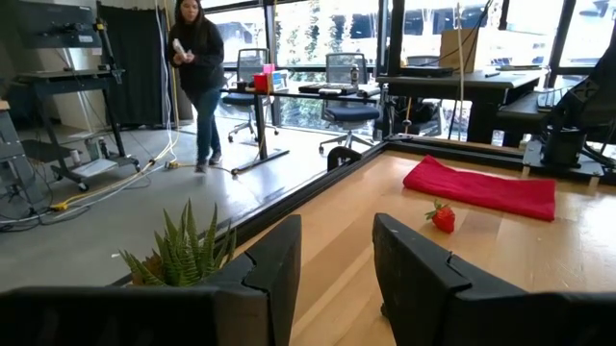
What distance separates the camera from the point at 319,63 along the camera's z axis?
366.3 cm

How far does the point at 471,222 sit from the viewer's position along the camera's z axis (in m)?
0.48

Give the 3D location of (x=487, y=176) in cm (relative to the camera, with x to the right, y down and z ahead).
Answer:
(33.9, 0.1, 59.4)

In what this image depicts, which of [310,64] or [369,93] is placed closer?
[369,93]

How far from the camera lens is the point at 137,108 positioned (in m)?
4.11

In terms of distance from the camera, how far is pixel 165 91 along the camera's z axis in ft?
13.12

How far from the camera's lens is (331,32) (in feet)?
11.44

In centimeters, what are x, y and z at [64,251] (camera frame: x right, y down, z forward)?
(-147.5, 45.3, 184.7)

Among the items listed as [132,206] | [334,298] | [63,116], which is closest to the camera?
[334,298]

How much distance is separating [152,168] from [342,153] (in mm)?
2948

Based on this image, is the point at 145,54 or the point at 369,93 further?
the point at 145,54

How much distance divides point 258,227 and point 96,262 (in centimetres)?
174.4

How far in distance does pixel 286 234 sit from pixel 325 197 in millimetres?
493

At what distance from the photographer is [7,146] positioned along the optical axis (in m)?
2.10

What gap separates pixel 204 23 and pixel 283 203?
246.1 centimetres

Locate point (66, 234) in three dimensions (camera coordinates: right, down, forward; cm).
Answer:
(-160.0, 38.9, 202.1)

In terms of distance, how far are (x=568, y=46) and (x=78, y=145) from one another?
4.78 m

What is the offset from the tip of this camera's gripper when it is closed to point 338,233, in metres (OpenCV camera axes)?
(0.031, 0.067, 0.357)

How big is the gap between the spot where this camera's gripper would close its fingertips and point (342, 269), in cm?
29.8

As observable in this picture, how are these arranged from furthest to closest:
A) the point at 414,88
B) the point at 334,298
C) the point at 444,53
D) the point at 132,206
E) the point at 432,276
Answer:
1. the point at 132,206
2. the point at 444,53
3. the point at 414,88
4. the point at 334,298
5. the point at 432,276

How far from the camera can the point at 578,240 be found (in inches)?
16.77

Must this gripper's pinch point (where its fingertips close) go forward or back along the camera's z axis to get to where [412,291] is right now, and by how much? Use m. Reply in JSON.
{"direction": "back", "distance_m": 0.036}

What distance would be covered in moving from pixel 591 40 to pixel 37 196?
4427mm

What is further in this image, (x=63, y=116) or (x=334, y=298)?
(x=63, y=116)

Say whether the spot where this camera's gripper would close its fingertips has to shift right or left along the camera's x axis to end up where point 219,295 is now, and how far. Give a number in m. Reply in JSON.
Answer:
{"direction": "left", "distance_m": 0.021}

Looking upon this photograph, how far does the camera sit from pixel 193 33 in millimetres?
2458

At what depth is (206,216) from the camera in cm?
221.2
